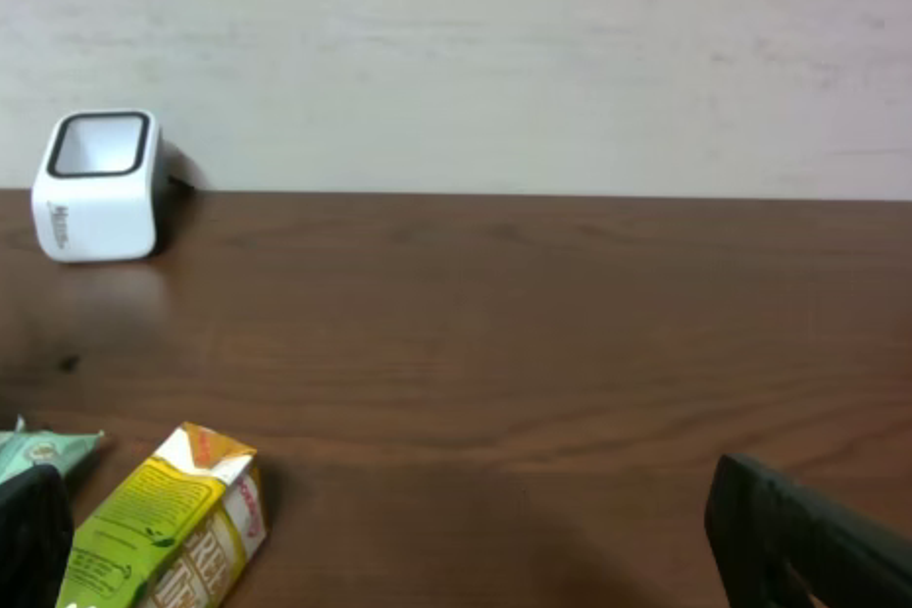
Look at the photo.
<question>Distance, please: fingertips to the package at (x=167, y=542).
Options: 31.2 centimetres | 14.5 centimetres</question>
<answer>14.5 centimetres</answer>
